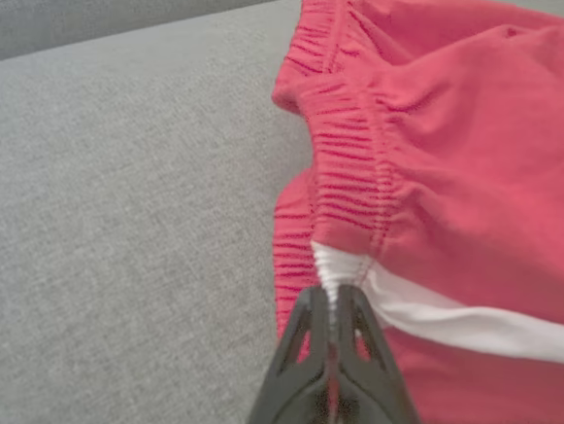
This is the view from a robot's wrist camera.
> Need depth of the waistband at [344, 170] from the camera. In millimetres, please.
117 mm
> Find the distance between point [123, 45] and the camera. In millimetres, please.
277 mm
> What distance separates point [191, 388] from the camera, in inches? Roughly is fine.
5 in
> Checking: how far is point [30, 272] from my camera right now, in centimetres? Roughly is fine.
15 cm
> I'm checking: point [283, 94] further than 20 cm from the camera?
nope
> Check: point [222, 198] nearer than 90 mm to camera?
nope
